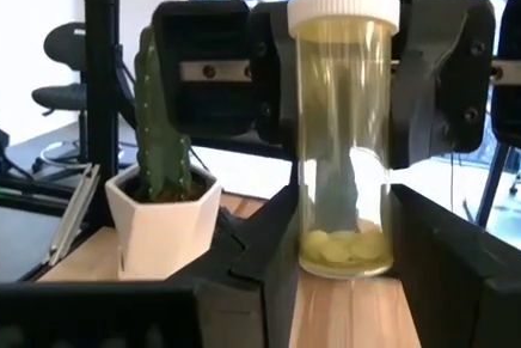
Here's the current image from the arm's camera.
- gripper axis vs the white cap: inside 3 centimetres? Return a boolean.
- false
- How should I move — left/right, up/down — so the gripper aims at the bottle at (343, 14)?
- left 0.4 centimetres, up 5.0 centimetres
